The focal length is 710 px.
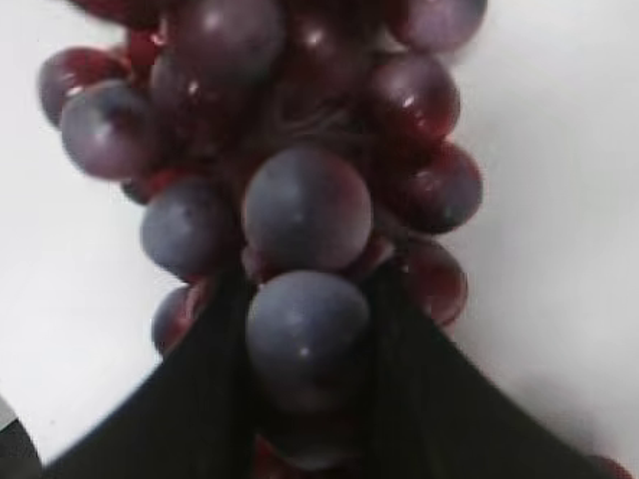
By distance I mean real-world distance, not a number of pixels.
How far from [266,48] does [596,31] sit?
7.7cm

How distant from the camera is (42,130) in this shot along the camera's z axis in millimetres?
167

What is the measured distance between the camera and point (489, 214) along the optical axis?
16.4 centimetres

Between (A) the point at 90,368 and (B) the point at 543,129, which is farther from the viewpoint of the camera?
(A) the point at 90,368

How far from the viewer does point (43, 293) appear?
0.18 m

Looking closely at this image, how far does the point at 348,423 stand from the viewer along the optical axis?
0.10 meters

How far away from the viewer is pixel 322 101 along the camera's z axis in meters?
0.12

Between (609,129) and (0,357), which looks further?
(0,357)

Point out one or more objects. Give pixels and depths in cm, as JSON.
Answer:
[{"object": "white table", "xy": [632, 119], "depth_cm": 15.2}, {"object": "grape", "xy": [307, 209], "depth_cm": 10.3}]

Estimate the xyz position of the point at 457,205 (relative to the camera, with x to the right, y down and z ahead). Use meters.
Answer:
(0.025, -0.006, 0.129)

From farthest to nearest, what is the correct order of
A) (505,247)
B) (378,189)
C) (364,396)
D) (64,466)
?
(505,247) > (378,189) > (364,396) > (64,466)

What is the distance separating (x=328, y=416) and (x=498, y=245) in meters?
0.08

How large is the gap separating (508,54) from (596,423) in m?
0.10

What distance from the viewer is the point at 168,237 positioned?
0.13 meters

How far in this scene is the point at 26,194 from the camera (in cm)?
17.4

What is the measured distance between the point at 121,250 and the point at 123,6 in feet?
0.27

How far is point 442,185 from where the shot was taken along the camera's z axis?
128 mm

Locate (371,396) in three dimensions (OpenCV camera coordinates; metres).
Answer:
(0.007, 0.022, 0.103)
